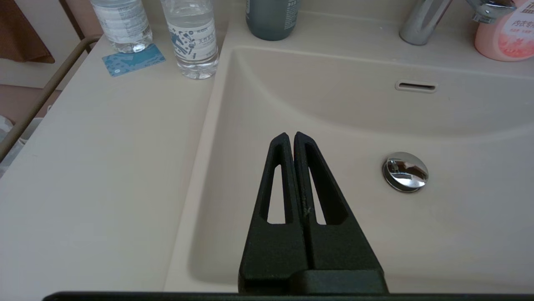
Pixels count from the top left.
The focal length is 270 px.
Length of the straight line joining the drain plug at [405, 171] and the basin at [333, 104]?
15.7 cm
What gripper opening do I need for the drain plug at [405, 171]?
6.7 cm
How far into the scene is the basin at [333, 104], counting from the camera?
45.0 cm
